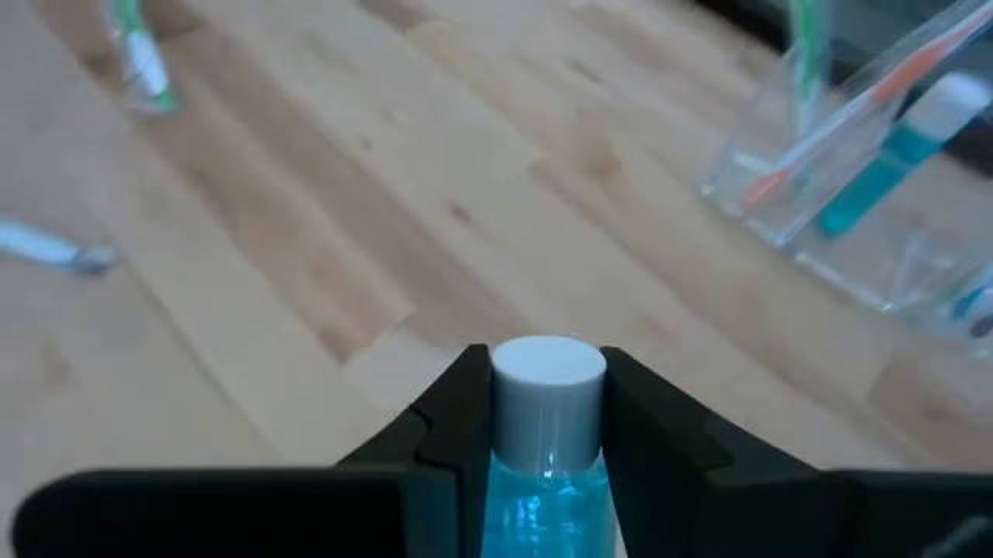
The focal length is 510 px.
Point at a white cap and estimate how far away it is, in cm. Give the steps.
Pixel: (550, 369)
Edge pixels: (549, 337), (549, 475)
Apparent size = 475 - 337 = 138 px
Actual size ~ 2.6 cm
Distance from the camera = focal length * actual size / apparent size = 510 * 2.6 / 138 = 9.6 cm
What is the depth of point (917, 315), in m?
0.276
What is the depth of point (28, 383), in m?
0.217
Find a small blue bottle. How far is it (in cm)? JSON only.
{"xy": [550, 506], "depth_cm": 9.7}
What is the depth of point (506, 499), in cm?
9.7
